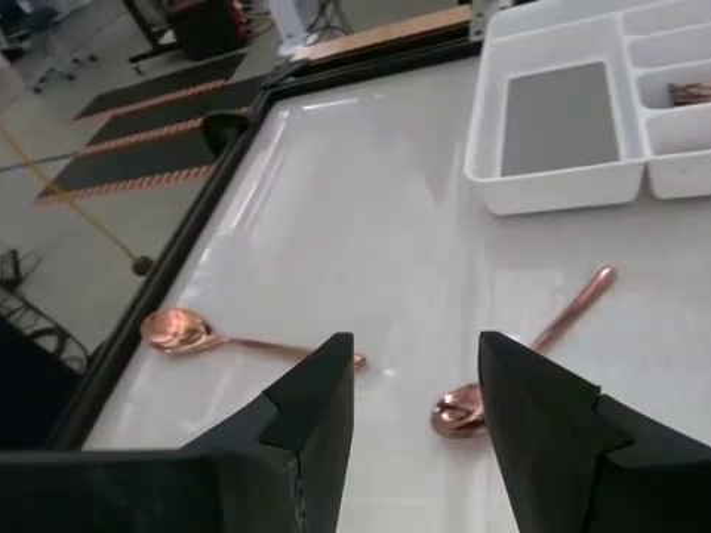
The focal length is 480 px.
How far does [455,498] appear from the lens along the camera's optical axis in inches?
10.07

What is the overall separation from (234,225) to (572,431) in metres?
0.479

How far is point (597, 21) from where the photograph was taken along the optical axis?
0.453m

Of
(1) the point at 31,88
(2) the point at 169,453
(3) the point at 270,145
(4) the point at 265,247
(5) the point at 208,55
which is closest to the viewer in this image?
(2) the point at 169,453

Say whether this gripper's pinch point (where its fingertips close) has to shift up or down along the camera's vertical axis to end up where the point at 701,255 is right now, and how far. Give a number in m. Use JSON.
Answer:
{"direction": "up", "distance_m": 0.027}

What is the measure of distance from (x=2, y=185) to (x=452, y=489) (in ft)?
13.749

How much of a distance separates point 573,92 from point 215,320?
39.8cm

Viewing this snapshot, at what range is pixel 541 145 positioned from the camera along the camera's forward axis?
0.420 metres

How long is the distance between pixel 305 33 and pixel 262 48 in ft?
1.360

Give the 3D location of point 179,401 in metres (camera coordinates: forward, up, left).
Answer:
(0.373, -0.104, 0.134)

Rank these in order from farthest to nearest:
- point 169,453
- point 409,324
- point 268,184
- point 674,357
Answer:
point 268,184
point 409,324
point 674,357
point 169,453

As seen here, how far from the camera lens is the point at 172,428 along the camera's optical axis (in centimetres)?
35.9

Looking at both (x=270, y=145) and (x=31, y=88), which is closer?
(x=270, y=145)

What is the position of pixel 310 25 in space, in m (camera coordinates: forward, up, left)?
(3.491, 1.737, 0.322)

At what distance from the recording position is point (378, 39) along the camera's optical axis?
700mm

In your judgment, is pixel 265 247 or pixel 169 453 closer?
pixel 169 453

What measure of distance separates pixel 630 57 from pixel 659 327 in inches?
9.86

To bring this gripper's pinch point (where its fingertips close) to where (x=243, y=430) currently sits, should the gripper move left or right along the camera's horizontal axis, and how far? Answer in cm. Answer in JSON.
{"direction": "left", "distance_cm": 3.1}

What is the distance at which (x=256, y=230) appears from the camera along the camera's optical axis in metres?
0.492

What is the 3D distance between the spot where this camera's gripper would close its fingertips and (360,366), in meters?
0.233

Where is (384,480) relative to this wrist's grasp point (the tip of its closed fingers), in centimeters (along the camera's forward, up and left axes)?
(16.8, -10.4, -0.1)

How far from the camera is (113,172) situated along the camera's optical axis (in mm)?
2990

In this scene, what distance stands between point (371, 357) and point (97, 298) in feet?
6.908

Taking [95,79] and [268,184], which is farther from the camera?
[95,79]

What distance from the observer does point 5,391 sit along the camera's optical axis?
4.489 feet

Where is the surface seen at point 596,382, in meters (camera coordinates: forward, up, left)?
(0.269, -0.067, -0.140)

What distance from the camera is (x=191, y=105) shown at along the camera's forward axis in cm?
330.4
